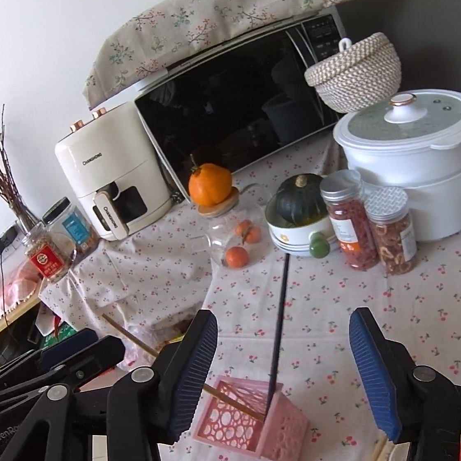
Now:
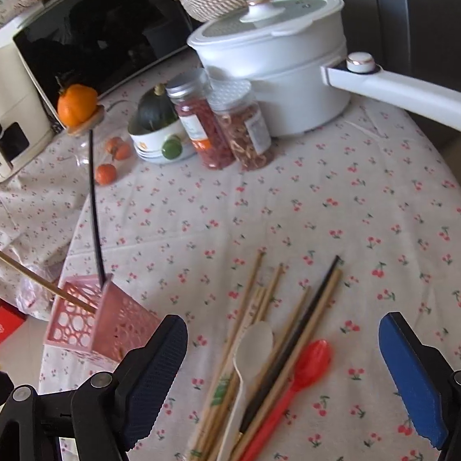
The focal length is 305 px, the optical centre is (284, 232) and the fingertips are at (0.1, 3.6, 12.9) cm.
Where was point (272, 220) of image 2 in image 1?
[421, 329]
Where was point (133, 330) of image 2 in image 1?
[288, 431]
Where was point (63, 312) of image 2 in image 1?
[214, 409]
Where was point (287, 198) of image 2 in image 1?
[433, 307]
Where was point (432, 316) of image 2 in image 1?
out of view
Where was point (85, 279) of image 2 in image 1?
[244, 383]
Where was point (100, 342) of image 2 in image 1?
[266, 447]
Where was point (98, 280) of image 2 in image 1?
[268, 389]
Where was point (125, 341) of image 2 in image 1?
[282, 442]
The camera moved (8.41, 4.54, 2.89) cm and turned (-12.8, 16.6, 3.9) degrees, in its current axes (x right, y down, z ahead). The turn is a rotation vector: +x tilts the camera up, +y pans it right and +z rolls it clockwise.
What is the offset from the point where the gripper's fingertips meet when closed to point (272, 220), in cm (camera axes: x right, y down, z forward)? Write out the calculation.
Same point in image 1: (421, 329)
Lens distortion: too large to triangulate
Depth ≈ 36.7 cm
Right of the camera = (x - centre x) * depth / focal length = (272 - 284) * 36.7 / 305 = -1.4 cm
Down from the camera = (y - centre y) * depth / focal length = (220 - 232) * 36.7 / 305 = -1.4 cm
From the fingertips = (right, down, depth) - fingertips = (-1.4, -1.4, 36.7) - (0.1, 3.6, 12.9) = (-1.5, -5.0, 23.8) cm
Between the fingers? no
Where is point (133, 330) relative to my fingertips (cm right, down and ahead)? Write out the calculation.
Same point in image 1: (288, 431)
Lens distortion: too large to triangulate
Depth ≈ 26.2 cm
Right of the camera ≈ -14.9 cm
Down from the camera ≈ 9.7 cm
From the fingertips = (right, down, depth) - fingertips = (-14.9, 9.7, 26.2) - (0.1, 3.6, 12.9) = (-15.0, 6.1, 13.3) cm
Between the fingers? no
